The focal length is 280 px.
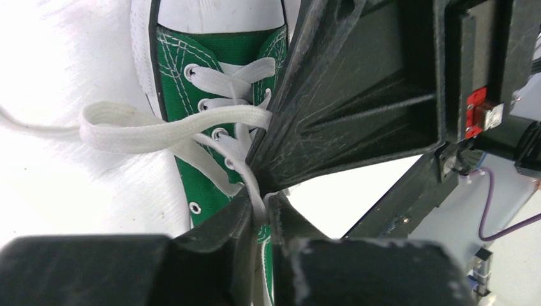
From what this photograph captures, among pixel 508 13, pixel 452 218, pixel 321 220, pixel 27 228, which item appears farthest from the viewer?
pixel 452 218

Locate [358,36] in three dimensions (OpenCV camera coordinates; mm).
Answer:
(28, -40, 91)

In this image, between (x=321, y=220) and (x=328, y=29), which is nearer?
(x=328, y=29)

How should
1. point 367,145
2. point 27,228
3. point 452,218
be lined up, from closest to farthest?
1. point 367,145
2. point 27,228
3. point 452,218

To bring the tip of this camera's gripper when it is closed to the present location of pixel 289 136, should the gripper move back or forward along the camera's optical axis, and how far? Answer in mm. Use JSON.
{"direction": "back", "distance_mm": 42}

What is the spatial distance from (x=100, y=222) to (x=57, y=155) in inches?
2.02

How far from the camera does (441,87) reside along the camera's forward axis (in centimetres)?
9.3

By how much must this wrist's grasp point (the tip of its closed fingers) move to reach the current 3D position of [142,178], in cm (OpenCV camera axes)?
(-8.2, -0.2, 3.3)

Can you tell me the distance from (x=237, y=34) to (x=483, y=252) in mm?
868

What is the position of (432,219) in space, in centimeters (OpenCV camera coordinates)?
(27.2, 10.9, 47.1)

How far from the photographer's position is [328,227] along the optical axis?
0.316 meters

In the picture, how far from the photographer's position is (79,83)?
0.146m

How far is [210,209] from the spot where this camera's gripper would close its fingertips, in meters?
0.044

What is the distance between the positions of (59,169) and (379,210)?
33.8 cm

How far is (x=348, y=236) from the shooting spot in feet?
1.139

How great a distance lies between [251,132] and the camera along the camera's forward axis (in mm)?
145

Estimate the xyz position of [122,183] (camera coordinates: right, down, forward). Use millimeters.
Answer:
(-98, 17, 177)

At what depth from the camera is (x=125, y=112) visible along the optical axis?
0.124 m

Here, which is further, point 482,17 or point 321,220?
point 321,220

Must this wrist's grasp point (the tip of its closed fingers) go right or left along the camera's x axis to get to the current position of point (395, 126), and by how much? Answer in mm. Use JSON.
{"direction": "right", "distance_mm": 54}

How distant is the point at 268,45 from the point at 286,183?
79 mm

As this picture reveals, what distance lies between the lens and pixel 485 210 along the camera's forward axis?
1.962ft

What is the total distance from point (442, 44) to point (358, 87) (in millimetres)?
28

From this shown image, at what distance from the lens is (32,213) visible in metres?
0.156

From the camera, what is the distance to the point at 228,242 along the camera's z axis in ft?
0.233

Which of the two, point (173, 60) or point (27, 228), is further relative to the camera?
point (27, 228)
